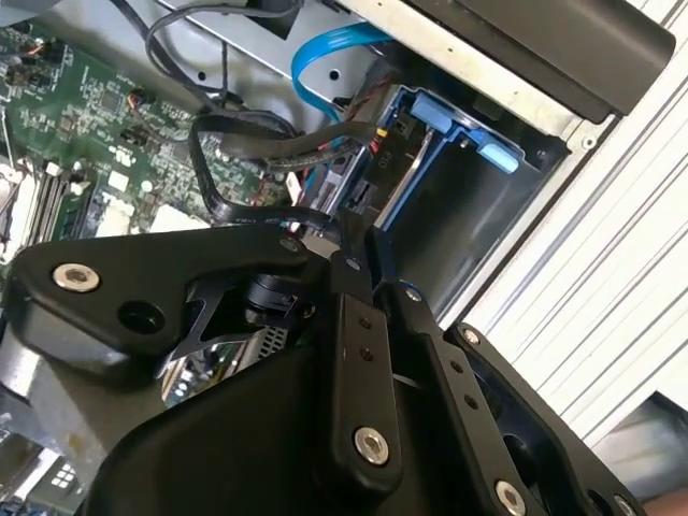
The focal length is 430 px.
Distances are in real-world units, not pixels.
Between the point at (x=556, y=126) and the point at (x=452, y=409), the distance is 0.120 m.
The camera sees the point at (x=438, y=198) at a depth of 0.292 m.
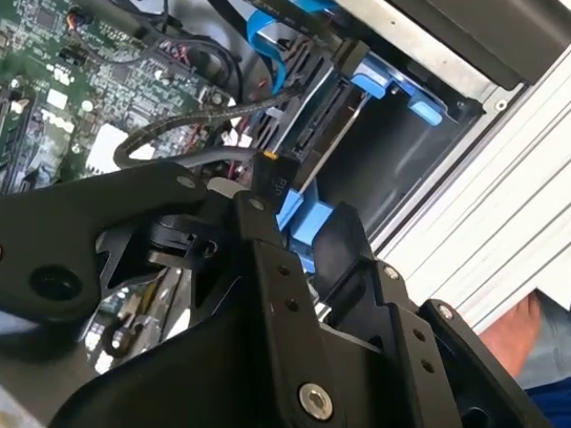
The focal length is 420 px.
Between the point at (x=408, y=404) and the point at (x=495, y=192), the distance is 0.367 m.
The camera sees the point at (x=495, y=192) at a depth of 0.393 m.
